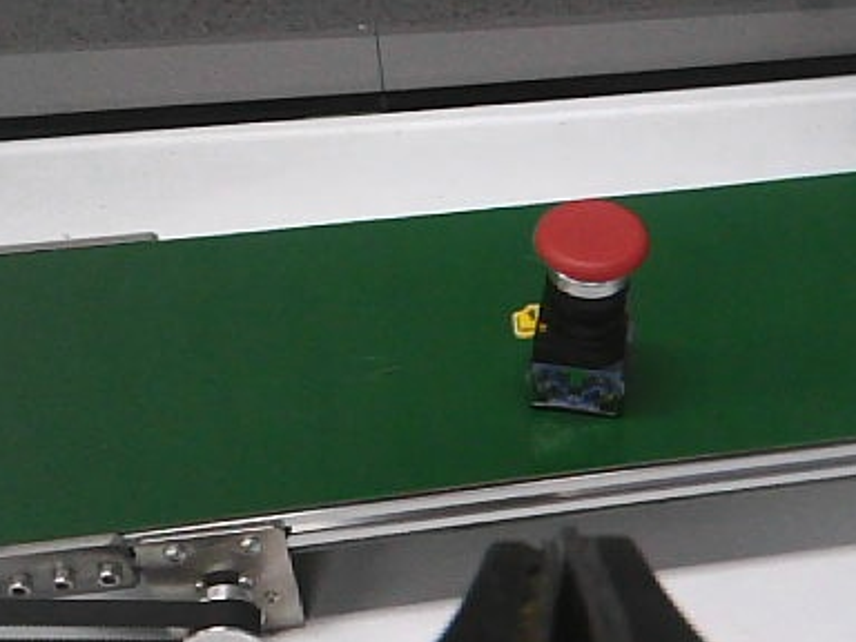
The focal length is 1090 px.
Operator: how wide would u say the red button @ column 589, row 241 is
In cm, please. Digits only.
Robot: 3.6
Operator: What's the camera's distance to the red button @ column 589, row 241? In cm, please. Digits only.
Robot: 35.3
